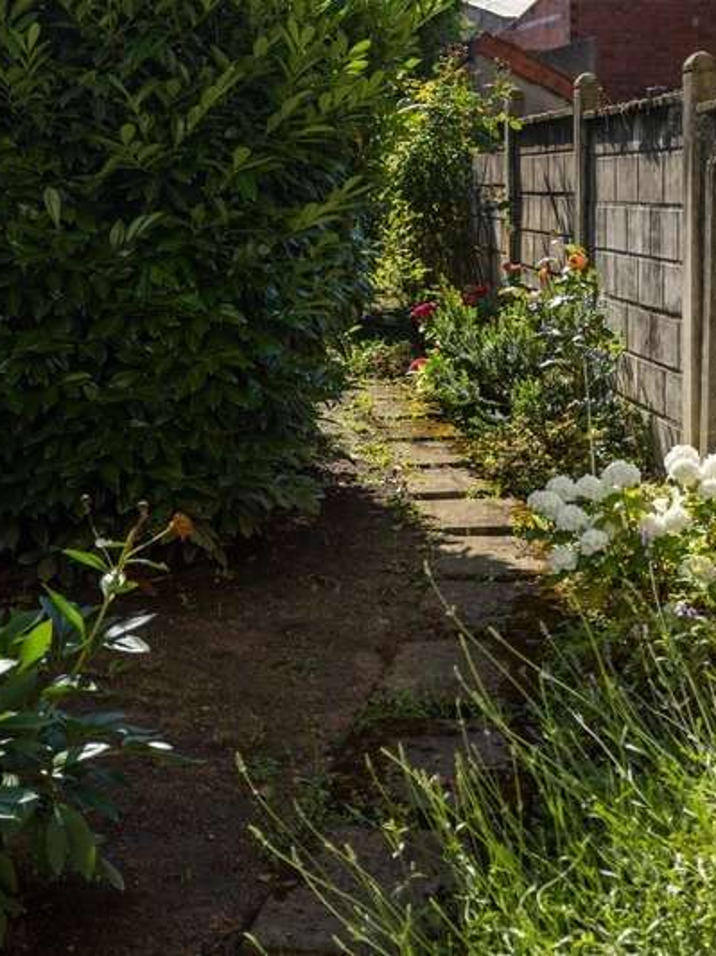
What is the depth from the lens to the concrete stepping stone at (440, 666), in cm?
479.3
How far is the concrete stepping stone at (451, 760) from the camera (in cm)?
409.8
